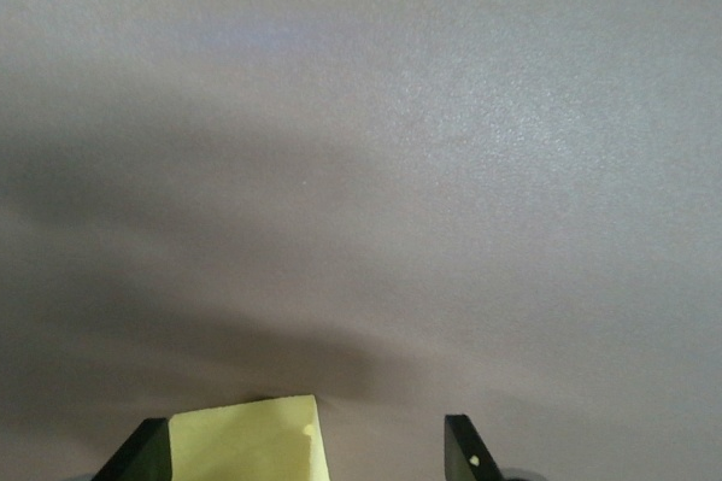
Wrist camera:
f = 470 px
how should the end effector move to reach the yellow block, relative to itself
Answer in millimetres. Left: 15 millimetres, down: 5 millimetres, back: 26 millimetres.
